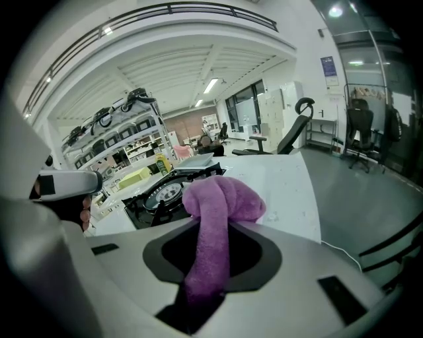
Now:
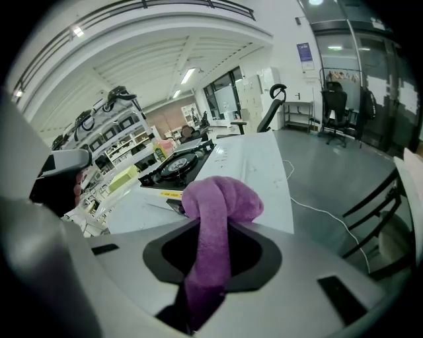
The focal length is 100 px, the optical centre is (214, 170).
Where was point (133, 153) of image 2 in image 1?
[147, 156]
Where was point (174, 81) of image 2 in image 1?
[197, 90]
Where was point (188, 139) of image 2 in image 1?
[204, 149]
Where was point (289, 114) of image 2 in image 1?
[311, 132]
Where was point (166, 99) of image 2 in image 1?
[188, 107]
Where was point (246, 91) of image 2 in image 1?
[268, 105]
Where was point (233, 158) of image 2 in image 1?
hidden
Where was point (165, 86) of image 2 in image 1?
[188, 94]
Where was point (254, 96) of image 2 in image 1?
[276, 111]
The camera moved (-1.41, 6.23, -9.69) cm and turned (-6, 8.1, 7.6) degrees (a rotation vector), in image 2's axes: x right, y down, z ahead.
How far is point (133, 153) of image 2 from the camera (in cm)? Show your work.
Same point in image 1: (147, 156)
Lens distortion: too large to triangulate
Depth ≈ 168.2 cm
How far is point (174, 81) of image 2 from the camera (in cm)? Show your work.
Same point in image 1: (197, 90)
Lens distortion: too large to triangulate
Depth ≈ 301.6 cm
